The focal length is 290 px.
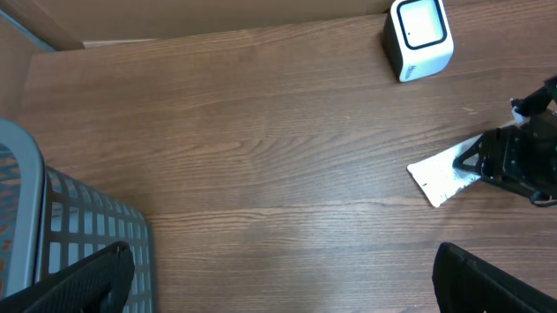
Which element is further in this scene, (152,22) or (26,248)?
(152,22)

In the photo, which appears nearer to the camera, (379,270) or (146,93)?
(379,270)

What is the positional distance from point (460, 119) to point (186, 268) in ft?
1.756

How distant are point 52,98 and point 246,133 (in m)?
0.431

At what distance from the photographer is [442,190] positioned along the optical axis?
0.464m

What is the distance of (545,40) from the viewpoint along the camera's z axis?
20.94 inches

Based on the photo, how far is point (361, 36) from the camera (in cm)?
57.4

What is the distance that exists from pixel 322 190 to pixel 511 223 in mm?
298

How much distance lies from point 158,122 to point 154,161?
7.9cm

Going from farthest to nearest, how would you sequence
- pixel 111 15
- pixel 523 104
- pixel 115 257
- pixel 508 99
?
pixel 111 15, pixel 508 99, pixel 523 104, pixel 115 257

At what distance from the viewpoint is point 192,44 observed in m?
0.608

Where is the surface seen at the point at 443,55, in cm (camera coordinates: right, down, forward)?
(28.0, -17.2, 48.0)

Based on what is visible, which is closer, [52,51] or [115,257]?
[115,257]

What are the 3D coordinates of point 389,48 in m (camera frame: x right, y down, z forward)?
(0.207, -0.203, 0.533)

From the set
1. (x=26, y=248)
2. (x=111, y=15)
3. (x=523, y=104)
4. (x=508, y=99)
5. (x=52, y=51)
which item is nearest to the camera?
(x=26, y=248)

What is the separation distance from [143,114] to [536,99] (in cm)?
63.9

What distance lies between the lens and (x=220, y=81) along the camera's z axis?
0.572 metres

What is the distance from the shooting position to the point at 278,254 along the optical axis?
0.461 meters

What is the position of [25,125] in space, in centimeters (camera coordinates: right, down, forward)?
(-52.2, -6.3, 58.5)

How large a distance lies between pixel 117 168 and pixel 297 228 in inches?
13.87

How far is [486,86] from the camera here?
20.27 inches

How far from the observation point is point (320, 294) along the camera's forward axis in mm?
437

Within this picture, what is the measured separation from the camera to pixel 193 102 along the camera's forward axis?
563 mm
